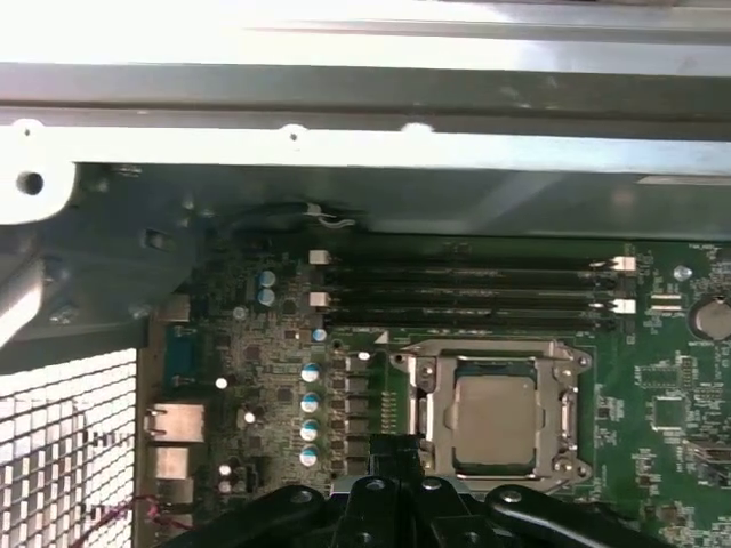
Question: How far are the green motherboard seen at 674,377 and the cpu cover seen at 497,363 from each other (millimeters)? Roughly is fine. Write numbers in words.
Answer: ninety-four millimetres

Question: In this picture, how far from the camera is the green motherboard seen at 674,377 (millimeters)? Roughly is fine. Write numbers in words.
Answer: two hundred thirty-one millimetres

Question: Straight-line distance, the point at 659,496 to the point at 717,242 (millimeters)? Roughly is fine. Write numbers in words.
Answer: one hundred thirty-four millimetres

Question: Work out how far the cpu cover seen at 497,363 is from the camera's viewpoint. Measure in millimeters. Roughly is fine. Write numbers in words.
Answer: two hundred twenty-seven millimetres

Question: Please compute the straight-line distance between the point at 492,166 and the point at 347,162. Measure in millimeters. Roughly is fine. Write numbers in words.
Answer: twenty-seven millimetres

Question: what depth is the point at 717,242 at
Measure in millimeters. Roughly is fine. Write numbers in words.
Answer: two hundred thirty-four millimetres

